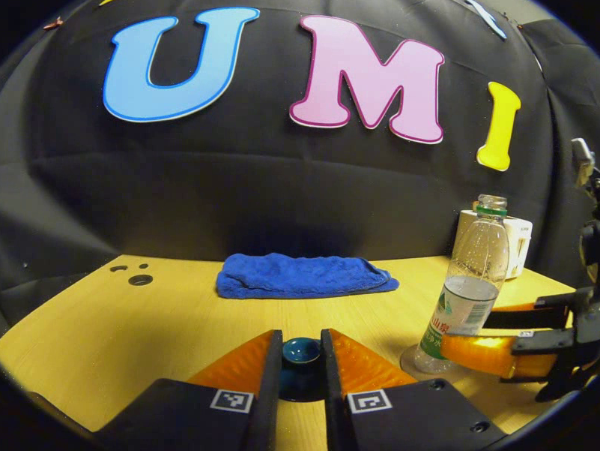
From the viewpoint of this photo, the surface at (391, 226) is 54.1 cm away.
The segment joining the surface at (258, 72) and the surface at (391, 226) has a length of 47.6 cm.
The range from the camera to the surface at (258, 72) is 35.8 cm.
